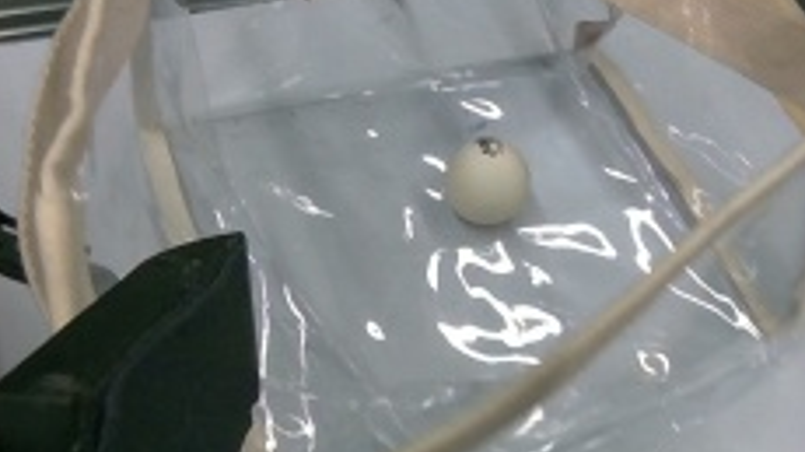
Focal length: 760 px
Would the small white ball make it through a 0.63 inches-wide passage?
No.
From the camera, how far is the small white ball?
About 14.1 inches.
